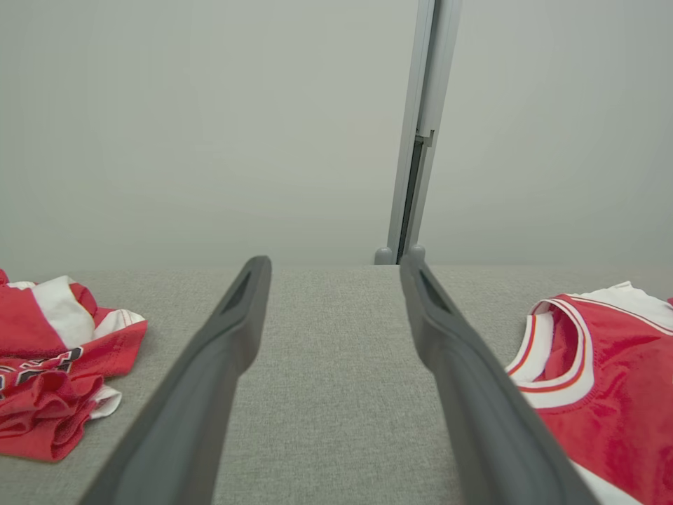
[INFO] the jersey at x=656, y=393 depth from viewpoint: 0.216m
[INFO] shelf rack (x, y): not found
